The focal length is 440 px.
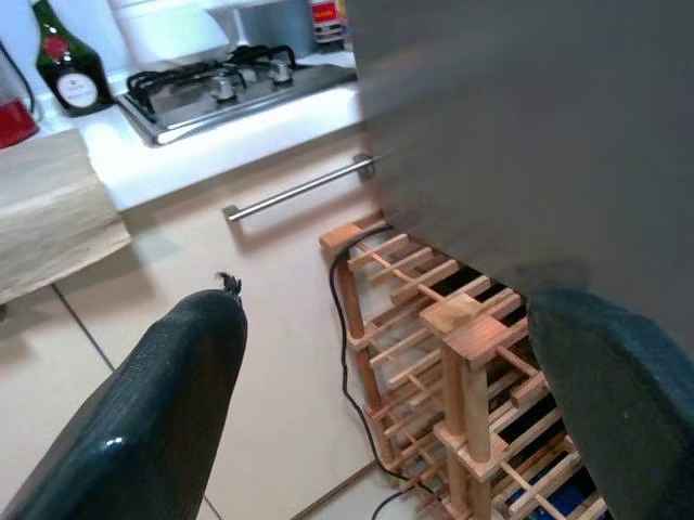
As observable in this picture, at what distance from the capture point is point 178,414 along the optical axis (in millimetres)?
65

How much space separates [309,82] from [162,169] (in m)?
0.215

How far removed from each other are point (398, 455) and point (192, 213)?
1.999 feet

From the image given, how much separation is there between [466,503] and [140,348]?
0.619 m

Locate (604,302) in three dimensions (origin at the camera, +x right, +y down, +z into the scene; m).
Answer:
(0.048, 0.008, 0.082)

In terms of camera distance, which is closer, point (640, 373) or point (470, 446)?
point (640, 373)

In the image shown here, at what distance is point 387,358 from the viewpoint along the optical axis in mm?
643

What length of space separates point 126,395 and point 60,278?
1.436ft

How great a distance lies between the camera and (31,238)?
1.315 ft

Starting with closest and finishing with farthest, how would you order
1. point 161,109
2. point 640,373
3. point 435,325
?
point 640,373 < point 435,325 < point 161,109

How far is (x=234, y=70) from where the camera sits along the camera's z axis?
627 mm

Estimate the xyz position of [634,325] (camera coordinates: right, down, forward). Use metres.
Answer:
(0.047, 0.011, 0.073)

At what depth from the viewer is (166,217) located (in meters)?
0.472

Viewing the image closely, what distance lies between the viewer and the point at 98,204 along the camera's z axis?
417 millimetres

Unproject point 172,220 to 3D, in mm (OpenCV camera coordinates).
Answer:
(-191, -45, 477)

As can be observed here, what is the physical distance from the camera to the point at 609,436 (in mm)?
73

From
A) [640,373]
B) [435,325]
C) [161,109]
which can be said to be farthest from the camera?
[161,109]

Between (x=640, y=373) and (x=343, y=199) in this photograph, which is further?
(x=343, y=199)

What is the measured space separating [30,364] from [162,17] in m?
0.518

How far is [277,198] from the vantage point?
1.679 feet

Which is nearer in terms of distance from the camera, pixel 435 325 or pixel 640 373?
pixel 640 373

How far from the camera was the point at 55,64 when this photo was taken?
0.722 meters

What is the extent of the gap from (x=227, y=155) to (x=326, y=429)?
1.706ft
